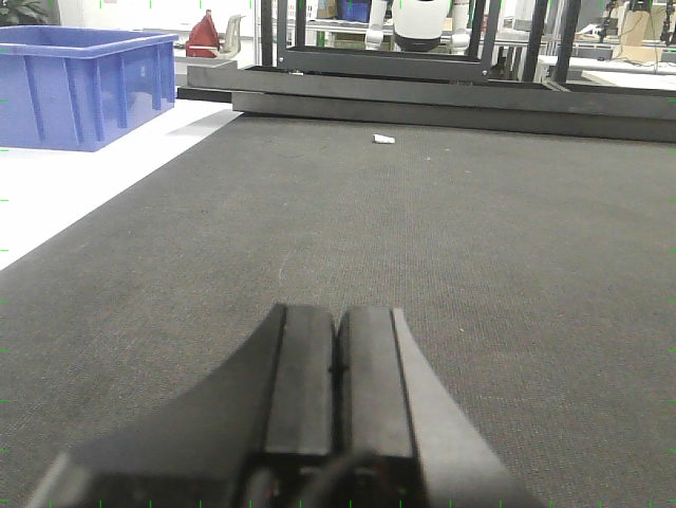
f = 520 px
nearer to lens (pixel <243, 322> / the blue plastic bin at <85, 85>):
pixel <243, 322>
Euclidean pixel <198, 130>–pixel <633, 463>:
35.5 in
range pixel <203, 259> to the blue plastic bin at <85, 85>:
21.4 in
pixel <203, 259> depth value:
18.0 in
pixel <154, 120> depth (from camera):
43.2 in
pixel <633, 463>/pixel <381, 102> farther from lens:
pixel <381, 102>
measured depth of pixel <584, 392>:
12.4 in
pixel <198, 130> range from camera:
39.8 in
